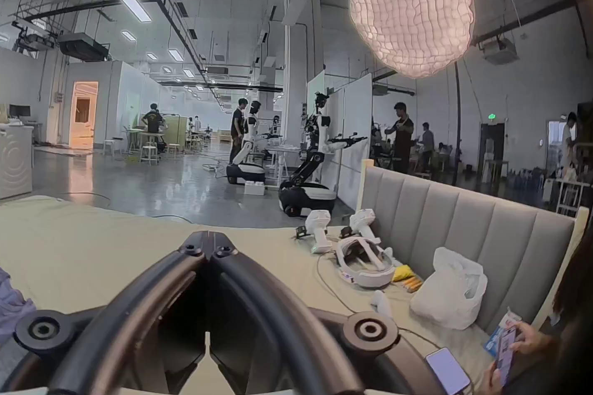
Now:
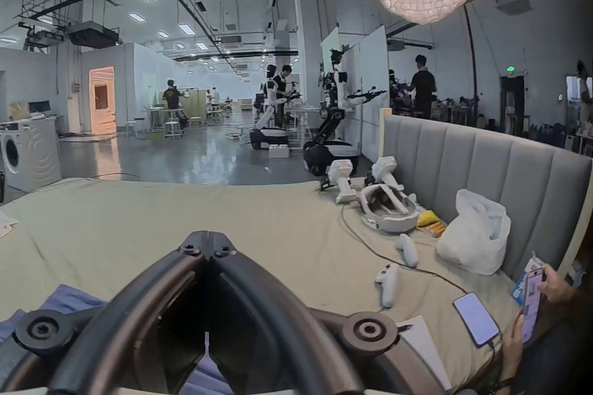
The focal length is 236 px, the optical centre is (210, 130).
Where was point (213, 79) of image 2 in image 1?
[195, 107]
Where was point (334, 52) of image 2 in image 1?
[319, 95]
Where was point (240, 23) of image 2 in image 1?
[228, 55]
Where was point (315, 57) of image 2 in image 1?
[299, 97]
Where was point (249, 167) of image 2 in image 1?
[223, 201]
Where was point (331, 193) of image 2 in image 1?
[307, 242]
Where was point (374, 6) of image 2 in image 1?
[361, 51]
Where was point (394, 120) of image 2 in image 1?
[375, 173]
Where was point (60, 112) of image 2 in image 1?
[40, 119]
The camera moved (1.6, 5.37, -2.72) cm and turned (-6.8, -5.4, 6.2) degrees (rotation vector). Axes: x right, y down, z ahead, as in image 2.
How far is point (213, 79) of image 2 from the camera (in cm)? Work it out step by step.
In image 1: (195, 107)
Lens distortion: small
Without the rotation = (195, 107) rotated by (6.8, 5.4, -6.2) degrees = (213, 79)
Shift in x = 213 − 213 = 0 px, too small to triangulate
Depth ≈ 754.4 cm
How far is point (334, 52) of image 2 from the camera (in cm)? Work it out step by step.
In image 1: (319, 95)
Lens distortion: too large to triangulate
Depth ≈ 257.0 cm
